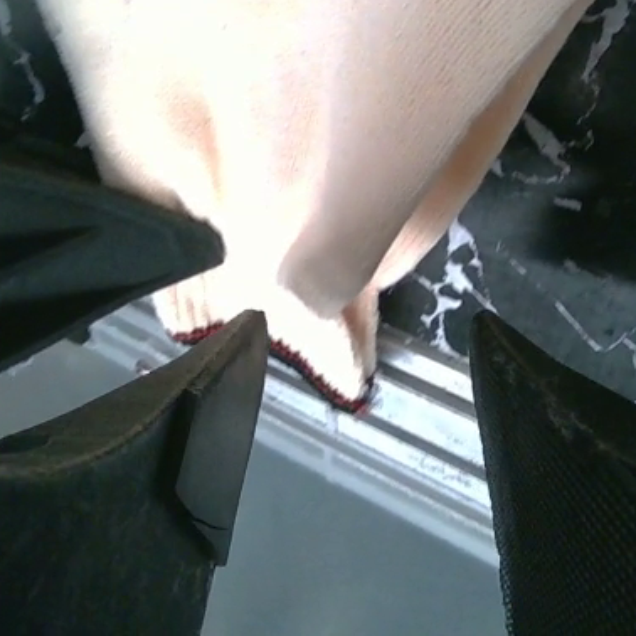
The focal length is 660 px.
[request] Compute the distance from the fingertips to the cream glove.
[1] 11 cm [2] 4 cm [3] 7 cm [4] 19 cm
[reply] 3
